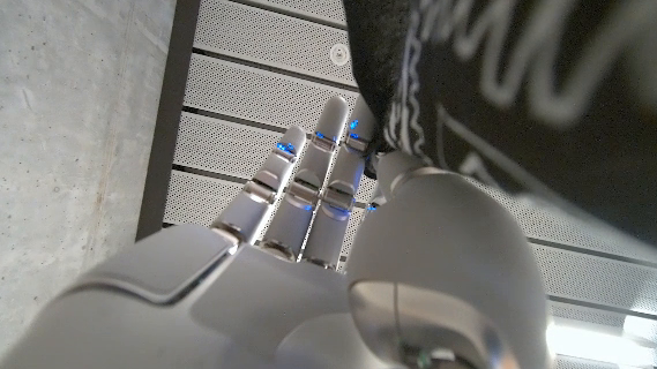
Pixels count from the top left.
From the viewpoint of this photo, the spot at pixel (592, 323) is 97.6 centimeters away.
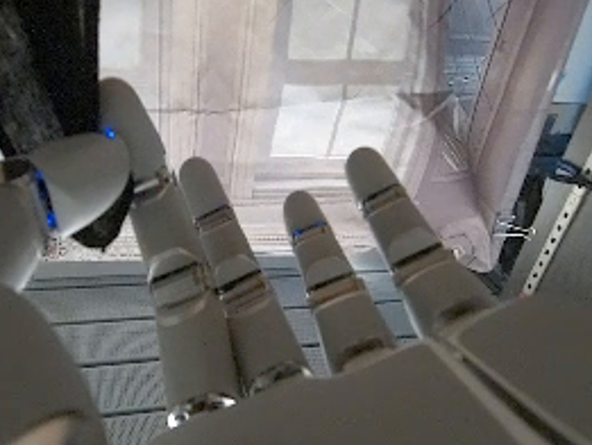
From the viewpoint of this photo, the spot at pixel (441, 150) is 83.0 centimeters away.
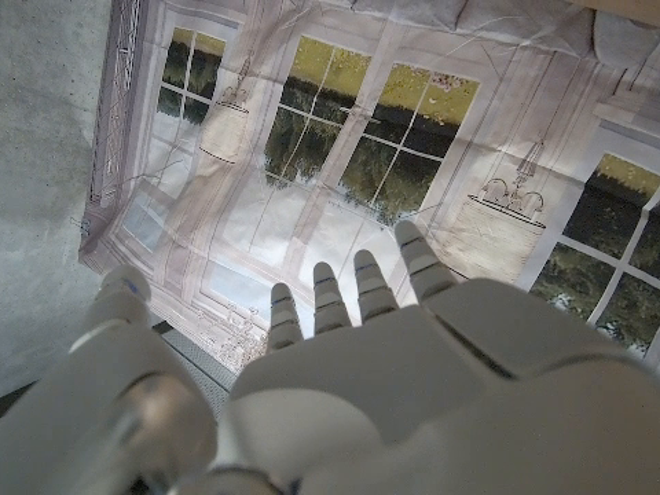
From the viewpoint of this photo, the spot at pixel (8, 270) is 83.0 centimeters away.
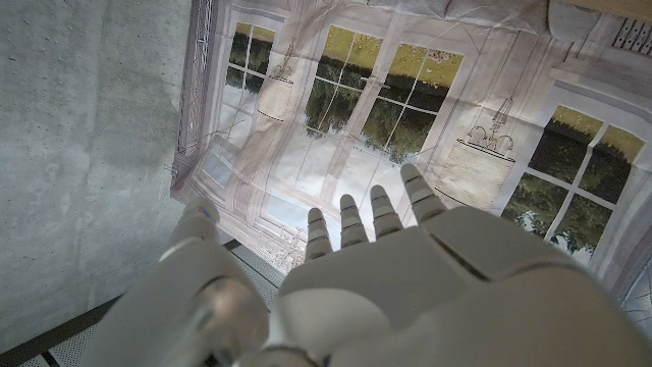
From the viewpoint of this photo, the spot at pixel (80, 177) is 81.8 centimeters away.
